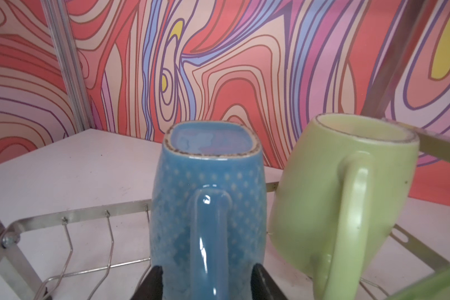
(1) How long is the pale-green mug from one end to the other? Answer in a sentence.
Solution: Measured along its longest side, the pale-green mug is about 0.116 m.
